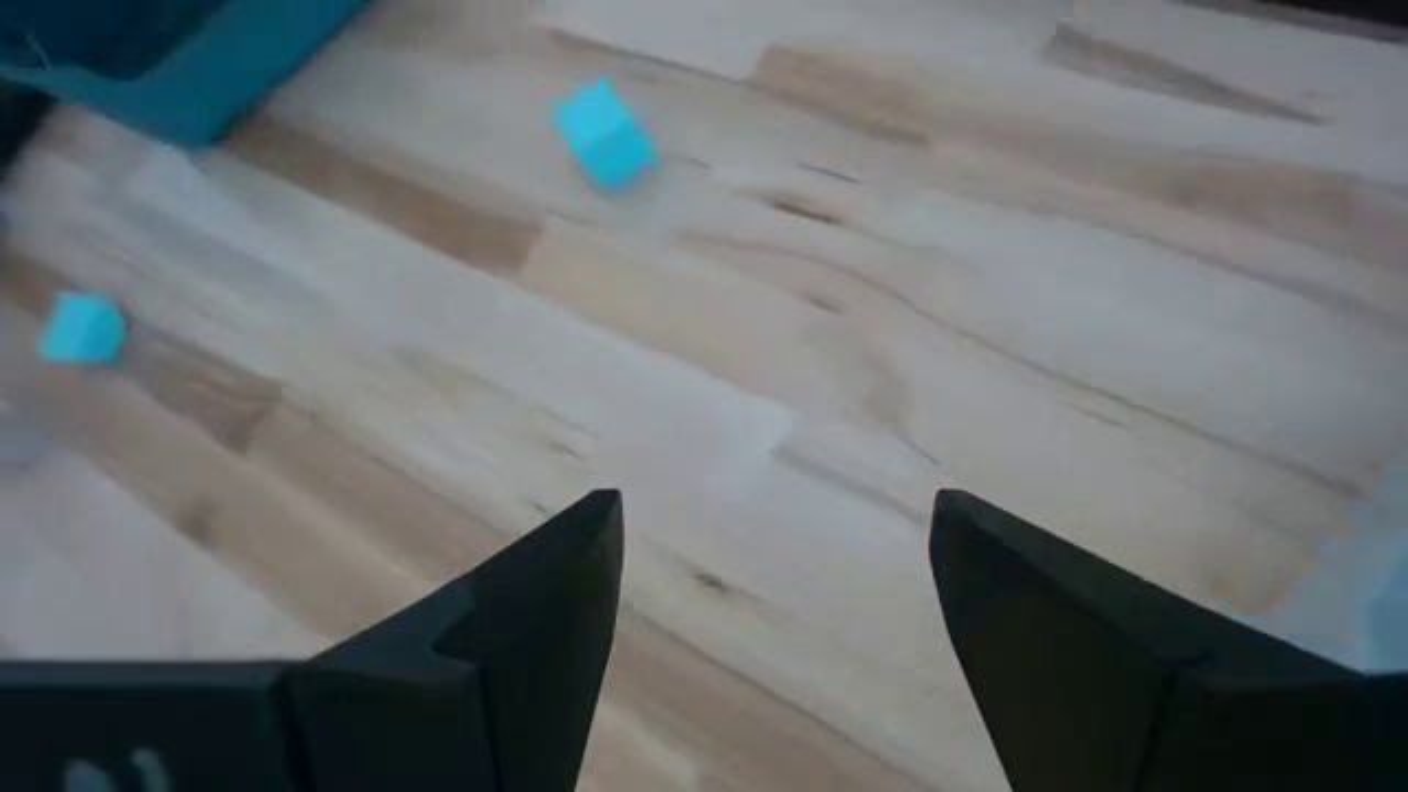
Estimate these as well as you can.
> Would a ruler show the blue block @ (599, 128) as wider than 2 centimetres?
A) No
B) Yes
B) Yes
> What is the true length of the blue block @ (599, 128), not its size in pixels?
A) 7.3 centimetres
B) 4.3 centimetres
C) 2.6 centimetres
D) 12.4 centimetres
B) 4.3 centimetres
